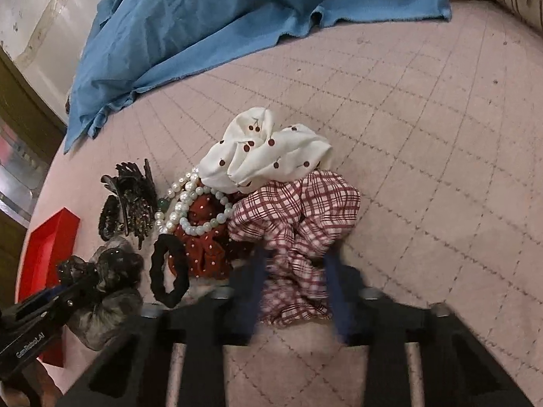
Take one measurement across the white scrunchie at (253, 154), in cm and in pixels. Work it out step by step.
Physical size ≈ 6.9 cm
Edges: (198, 164), (314, 132)
Size in the image = √((314 - 198)² + (164 - 132)²) = 120 px
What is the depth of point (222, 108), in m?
0.256
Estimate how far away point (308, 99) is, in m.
0.215
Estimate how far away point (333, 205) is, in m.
0.118
